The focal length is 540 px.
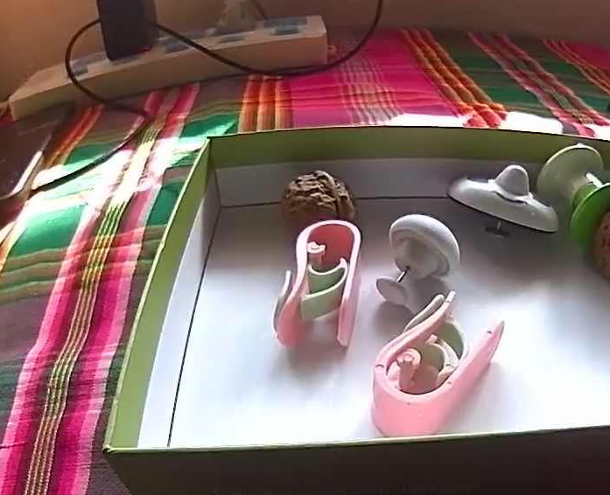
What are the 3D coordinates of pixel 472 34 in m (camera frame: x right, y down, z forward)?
(0.147, -0.217, 0.484)

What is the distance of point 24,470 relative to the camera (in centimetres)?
14.4

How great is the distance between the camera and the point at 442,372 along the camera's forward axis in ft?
0.45

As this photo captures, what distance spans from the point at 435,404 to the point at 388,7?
17.98 inches

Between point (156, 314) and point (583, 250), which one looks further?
point (583, 250)

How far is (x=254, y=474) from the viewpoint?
105 millimetres

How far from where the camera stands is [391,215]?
8.66 inches

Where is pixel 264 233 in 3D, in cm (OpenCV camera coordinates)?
(-1.6, -0.6, 21.8)

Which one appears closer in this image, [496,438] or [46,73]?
[496,438]

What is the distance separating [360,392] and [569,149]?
5.18 inches

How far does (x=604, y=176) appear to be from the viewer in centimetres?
21.3

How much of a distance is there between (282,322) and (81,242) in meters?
0.13

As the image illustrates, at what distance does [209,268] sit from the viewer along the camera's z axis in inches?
7.99

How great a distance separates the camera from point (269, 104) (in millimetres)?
338

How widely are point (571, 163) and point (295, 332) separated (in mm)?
131

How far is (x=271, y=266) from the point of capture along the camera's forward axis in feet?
0.66

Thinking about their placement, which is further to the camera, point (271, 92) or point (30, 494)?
point (271, 92)

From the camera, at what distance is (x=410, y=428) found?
12.9cm

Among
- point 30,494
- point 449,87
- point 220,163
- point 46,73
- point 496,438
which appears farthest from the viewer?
point 46,73

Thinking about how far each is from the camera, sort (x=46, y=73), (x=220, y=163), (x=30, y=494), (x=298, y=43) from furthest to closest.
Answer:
(x=46, y=73) > (x=298, y=43) > (x=220, y=163) > (x=30, y=494)

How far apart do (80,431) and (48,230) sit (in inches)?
5.14

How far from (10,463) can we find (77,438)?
2.7 cm

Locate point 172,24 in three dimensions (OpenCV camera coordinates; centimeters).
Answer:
(-13.3, -22.1, 48.3)
